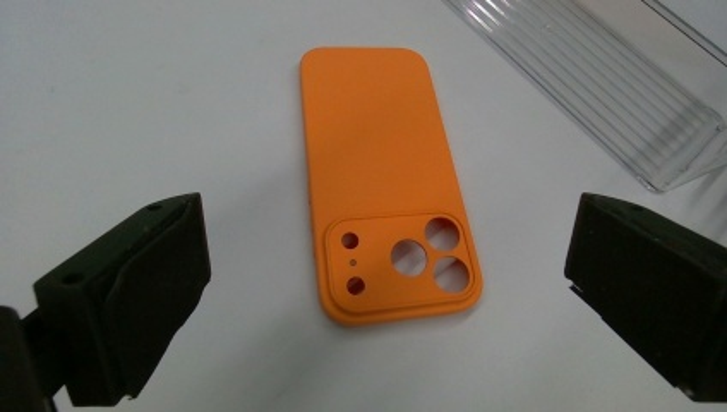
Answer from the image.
Input: Under 32 cm from the camera, point column 30, row 163?
Output: yes
Input: How far would I have to move to get from point column 18, row 205 to point column 508, row 284 in a straight line? Round it.
Output: 23 cm
Input: Locate an orange phone case with one point.
Output: column 386, row 172
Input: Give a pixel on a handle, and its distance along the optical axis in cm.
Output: not in the image
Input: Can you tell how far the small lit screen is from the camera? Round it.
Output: small lit screen not visible
